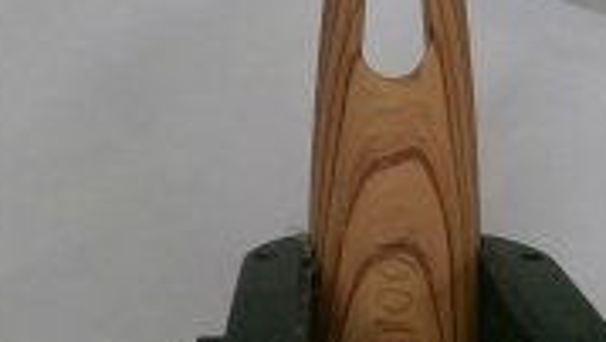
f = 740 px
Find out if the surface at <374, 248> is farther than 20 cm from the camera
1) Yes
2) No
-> 2
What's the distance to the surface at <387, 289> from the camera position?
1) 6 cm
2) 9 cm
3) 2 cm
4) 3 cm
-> 2
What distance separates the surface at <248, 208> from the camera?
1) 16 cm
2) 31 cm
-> 1
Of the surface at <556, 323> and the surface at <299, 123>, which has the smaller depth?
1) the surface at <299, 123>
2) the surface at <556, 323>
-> 2
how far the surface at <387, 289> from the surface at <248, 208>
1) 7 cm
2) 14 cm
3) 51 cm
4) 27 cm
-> 1
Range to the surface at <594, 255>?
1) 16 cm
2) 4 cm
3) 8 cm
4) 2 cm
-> 1
